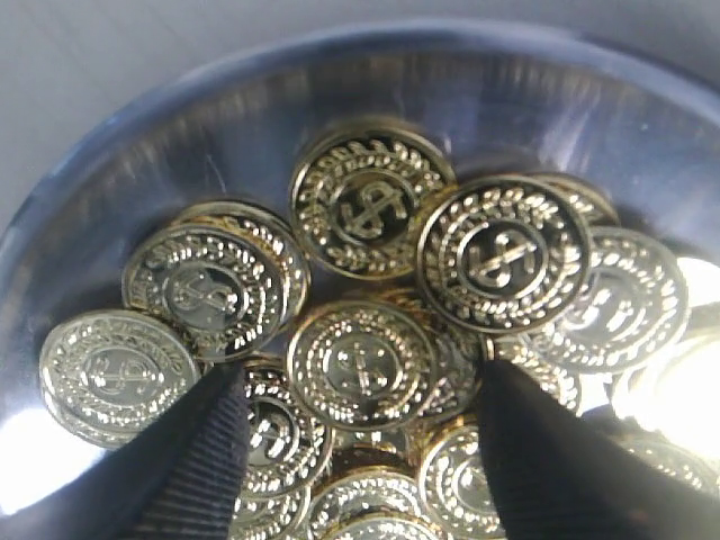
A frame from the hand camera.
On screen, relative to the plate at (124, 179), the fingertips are lower.
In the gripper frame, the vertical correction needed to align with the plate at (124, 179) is 2 inches up.
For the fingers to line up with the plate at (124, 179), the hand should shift 2 inches to the left.
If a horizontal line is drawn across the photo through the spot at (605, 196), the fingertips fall below it.
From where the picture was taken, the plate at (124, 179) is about 4 inches away.
